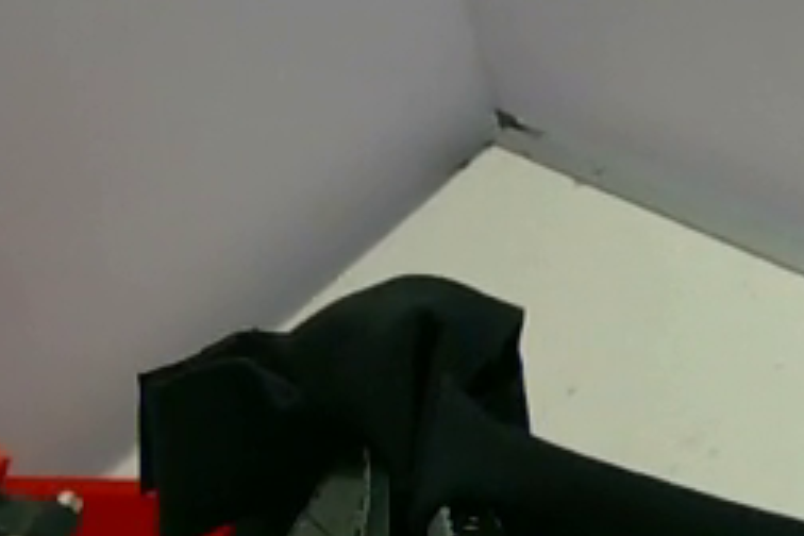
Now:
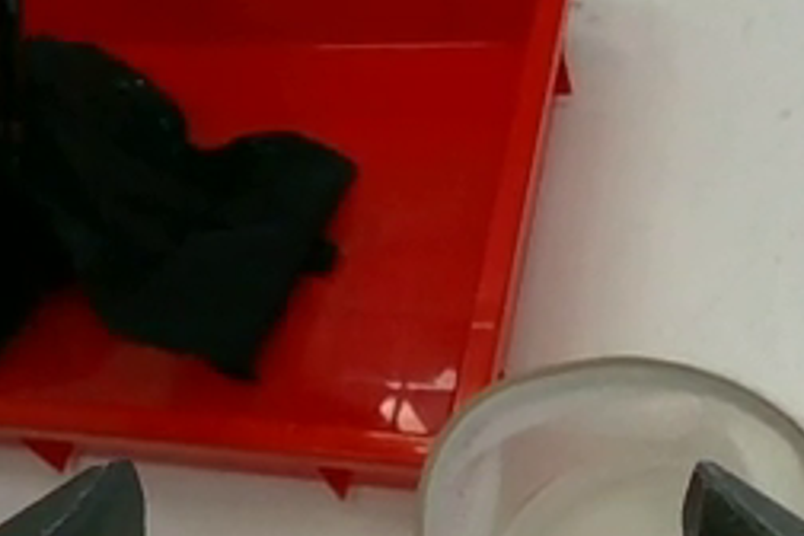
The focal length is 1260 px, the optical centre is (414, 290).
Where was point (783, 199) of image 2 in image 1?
out of view
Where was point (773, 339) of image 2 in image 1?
out of view
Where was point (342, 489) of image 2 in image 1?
out of view
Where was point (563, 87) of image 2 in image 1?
out of view
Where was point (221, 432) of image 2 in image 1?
out of view
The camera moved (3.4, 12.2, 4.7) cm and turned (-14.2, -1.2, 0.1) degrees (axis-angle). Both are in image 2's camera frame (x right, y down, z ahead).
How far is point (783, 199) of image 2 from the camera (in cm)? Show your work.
Match in image 1: out of view, so can't triangulate
Depth by eye ≈ 58.4 cm
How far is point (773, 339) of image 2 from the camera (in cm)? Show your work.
Match in image 1: out of view, so can't triangulate
Depth by eye ≈ 54.9 cm
